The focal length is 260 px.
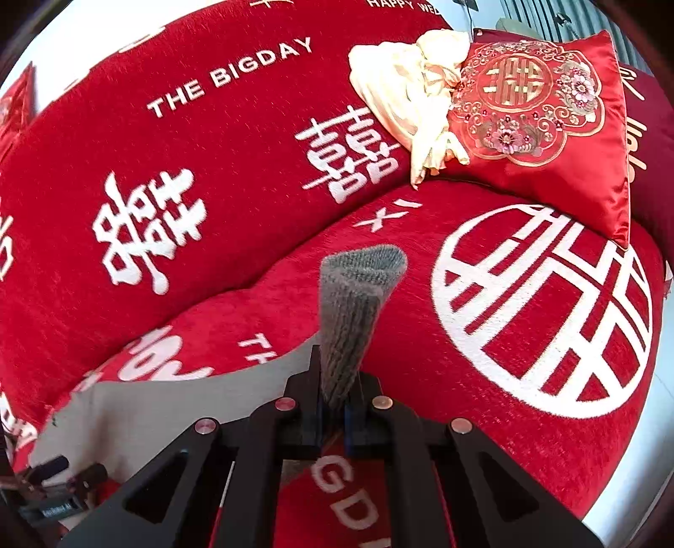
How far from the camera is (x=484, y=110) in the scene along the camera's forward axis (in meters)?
0.287

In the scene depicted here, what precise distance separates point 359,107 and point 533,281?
0.373m

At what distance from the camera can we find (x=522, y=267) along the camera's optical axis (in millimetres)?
206

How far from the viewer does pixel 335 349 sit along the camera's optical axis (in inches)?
2.76

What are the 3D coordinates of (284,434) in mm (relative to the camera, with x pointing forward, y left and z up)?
(68, 14, -44)

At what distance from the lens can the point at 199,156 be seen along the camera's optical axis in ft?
1.041

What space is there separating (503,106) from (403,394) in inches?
16.48

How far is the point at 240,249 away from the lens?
36.7 centimetres

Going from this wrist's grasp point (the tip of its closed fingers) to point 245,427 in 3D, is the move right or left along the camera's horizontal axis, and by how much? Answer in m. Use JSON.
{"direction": "left", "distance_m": 0.027}

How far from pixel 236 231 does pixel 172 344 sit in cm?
18.8

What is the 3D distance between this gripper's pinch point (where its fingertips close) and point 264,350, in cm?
17.7

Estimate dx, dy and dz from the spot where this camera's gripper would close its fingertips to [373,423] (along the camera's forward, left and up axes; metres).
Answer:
(-0.058, -0.012, -0.005)

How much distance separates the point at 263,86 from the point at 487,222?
0.397 m

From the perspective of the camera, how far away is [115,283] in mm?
292

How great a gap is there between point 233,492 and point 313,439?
1.16 inches

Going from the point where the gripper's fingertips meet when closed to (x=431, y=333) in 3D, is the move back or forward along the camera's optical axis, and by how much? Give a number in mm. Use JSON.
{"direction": "forward", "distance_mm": 72}

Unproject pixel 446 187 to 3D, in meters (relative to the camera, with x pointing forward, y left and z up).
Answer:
(0.379, -0.193, 0.166)

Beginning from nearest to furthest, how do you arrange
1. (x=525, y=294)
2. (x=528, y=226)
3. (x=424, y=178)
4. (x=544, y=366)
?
1. (x=544, y=366)
2. (x=525, y=294)
3. (x=528, y=226)
4. (x=424, y=178)

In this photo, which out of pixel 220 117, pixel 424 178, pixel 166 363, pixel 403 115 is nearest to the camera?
pixel 166 363

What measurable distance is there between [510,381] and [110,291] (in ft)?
1.615

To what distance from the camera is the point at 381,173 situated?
1.316 ft

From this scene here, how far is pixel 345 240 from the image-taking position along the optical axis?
369mm

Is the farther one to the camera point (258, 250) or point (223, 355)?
point (258, 250)

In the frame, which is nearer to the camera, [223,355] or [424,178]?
[223,355]

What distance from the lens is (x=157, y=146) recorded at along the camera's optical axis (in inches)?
11.46

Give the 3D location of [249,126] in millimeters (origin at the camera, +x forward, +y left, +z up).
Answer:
(329, 124, 247)
